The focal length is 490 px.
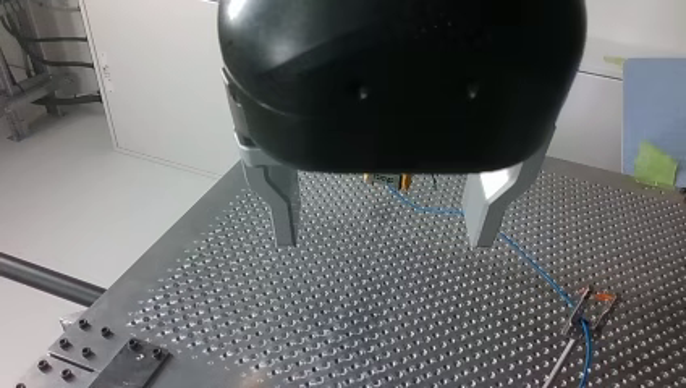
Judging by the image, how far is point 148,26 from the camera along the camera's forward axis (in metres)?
1.640

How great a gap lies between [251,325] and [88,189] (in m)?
1.539

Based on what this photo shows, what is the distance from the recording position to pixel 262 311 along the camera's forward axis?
0.611 metres

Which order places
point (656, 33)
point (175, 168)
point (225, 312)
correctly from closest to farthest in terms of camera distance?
point (225, 312)
point (656, 33)
point (175, 168)

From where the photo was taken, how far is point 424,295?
657 millimetres

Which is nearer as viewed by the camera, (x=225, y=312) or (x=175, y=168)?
(x=225, y=312)

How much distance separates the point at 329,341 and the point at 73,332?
291mm

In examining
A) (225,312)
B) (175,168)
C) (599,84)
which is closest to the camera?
(225,312)

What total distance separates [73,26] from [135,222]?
912 mm

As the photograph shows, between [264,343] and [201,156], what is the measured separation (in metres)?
1.470

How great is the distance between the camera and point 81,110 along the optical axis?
2.313 m

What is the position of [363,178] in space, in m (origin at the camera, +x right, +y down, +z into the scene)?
(0.026, -0.054, 0.865)

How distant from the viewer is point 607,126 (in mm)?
1250

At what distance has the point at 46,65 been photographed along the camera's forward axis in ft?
6.895

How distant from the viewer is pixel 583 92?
1.220 meters

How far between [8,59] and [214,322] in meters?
2.071

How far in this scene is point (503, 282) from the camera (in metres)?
0.691

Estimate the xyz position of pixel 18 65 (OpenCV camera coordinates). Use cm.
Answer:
(-139.5, -60.9, 207.7)

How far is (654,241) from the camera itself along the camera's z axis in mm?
794

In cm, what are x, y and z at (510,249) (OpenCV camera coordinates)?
(24.6, 6.2, 74.8)

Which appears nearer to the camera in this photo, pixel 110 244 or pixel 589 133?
pixel 589 133

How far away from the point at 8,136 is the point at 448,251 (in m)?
2.115

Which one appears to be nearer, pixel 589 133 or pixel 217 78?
pixel 589 133
